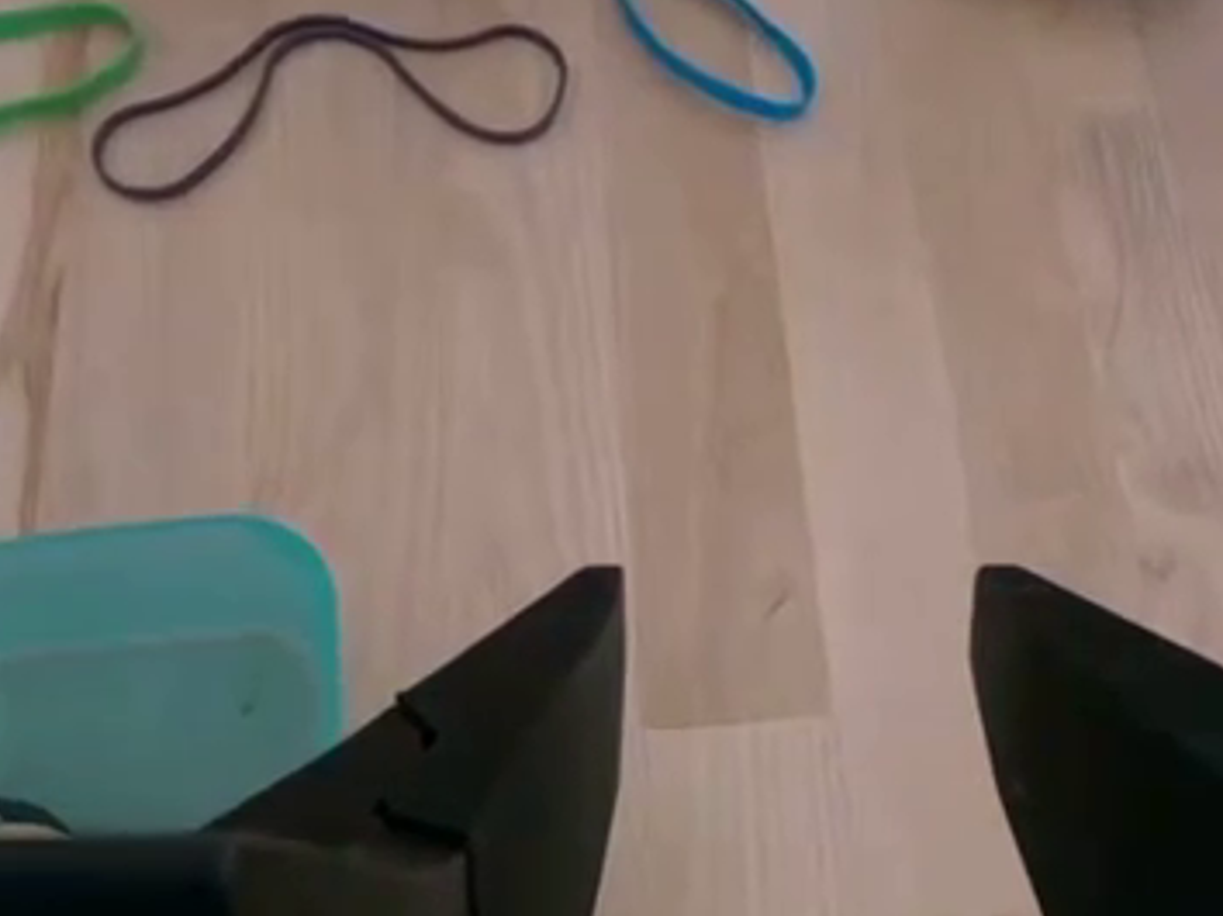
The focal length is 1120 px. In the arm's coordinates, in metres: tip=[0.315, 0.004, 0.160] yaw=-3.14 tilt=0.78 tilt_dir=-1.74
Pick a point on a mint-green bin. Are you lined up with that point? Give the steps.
Mint-green bin: at (84, 672)
Where the gripper would land, going straight down: (611, 773)
Error right in the image ≈ -0.119 m
Error up in the image ≈ 0.018 m
Image right, in the arm's axes = (cos(yaw), sin(yaw)) = (cos(-3.14), sin(-3.14)) = (-1.000, -0.002)
Image up, in the arm's axes = (-sin(yaw), cos(yaw)) = (0.002, -1.000)
Move = error right × image right + error up × image up = -0.119 × (-1.000, -0.002) + 0.018 × (0.002, -1.000) = (0.119, -0.018) m
Target = tip + move = (0.315, 0.004) + (0.119, -0.018) = (0.434, -0.014) m
Distance to move = √(0.119² + (-0.018)²) = 0.120 m
Lined up (within 0.02 m)? 0.120 ≥ 0.02, so no
